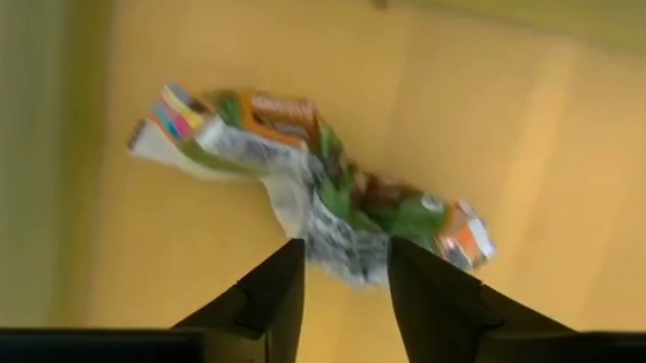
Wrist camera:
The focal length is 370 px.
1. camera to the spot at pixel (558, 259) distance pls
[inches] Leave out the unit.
5.5
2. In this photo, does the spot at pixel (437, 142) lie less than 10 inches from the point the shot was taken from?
Yes.
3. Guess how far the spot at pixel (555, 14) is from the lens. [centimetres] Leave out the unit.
12.3
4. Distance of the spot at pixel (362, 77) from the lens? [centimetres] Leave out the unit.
12.7
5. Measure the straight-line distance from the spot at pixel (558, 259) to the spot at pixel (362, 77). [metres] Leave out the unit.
0.100
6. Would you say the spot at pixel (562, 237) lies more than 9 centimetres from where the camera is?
Yes.
